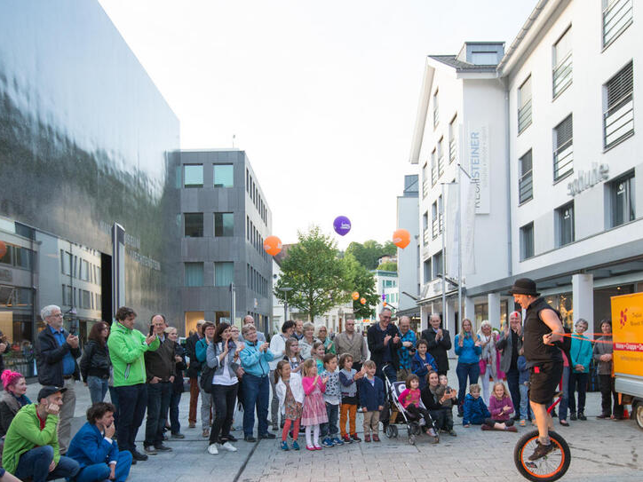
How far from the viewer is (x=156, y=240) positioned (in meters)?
26.6

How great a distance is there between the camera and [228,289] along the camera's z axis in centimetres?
4499

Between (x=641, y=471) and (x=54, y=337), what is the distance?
23.4 ft

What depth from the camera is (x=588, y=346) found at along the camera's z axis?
12.0 meters

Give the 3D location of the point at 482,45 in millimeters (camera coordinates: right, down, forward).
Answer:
(9140, -11084, 38968)

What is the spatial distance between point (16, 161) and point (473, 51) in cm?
3061

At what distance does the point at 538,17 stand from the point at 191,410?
1914cm

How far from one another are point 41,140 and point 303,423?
914 centimetres

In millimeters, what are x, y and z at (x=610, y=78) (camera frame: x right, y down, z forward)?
(8218, -4621, 19555)

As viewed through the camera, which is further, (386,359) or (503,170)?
(503,170)

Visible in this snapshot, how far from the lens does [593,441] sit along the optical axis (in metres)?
9.68

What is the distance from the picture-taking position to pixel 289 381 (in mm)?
9692

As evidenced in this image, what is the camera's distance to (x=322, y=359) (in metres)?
10.7

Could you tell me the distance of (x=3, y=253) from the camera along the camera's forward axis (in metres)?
13.0

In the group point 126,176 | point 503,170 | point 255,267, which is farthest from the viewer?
point 255,267

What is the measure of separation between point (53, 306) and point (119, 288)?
2.77 m

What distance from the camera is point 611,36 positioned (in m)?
19.5

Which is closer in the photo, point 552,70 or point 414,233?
point 552,70

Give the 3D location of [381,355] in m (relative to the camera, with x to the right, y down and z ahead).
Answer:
(1.04, 1.99, 11.91)

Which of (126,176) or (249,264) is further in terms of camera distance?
(249,264)

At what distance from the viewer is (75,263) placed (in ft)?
55.7

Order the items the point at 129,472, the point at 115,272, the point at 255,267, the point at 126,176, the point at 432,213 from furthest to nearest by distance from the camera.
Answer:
the point at 255,267 > the point at 432,213 > the point at 126,176 > the point at 115,272 > the point at 129,472

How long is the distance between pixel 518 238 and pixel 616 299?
56.8ft
